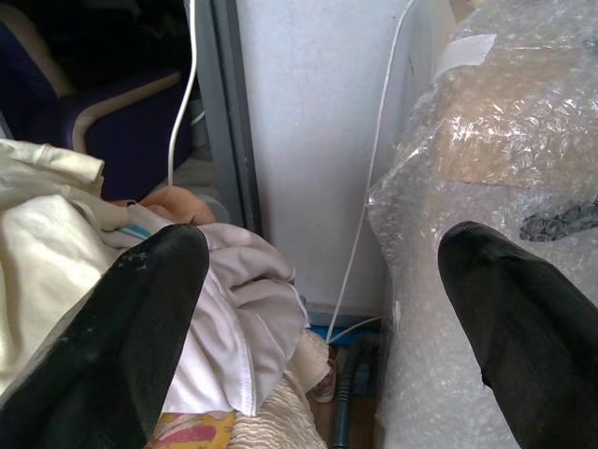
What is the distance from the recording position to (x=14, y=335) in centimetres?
19.8

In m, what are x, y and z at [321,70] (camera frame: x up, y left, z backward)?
(0.308, -0.039, -0.761)

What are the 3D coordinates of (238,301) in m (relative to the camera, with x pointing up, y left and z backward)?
(-0.070, 0.057, -0.340)

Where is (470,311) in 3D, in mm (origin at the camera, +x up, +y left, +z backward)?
(-21, -39, -88)

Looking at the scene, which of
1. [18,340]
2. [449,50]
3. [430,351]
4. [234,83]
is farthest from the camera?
[234,83]

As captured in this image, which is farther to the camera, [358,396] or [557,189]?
[358,396]

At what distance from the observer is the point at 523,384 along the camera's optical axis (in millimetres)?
68

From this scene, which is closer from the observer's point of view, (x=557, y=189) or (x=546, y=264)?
(x=546, y=264)

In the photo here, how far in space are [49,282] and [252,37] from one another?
0.677m

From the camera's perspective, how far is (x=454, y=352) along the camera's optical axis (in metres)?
0.286

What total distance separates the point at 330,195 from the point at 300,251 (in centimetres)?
19.3

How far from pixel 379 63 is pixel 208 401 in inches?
26.50

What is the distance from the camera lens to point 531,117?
0.679ft

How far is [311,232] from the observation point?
0.979 metres

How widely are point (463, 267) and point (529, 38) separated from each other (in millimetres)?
209

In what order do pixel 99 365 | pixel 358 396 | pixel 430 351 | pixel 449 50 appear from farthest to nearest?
pixel 358 396
pixel 430 351
pixel 449 50
pixel 99 365

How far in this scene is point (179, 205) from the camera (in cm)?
37.1

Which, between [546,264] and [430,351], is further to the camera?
[430,351]

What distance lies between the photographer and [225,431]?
25.6 centimetres

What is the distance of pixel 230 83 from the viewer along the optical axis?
779mm

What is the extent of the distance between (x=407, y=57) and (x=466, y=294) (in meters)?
0.707

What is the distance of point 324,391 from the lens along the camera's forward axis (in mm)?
904

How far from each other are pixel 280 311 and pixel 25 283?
204mm
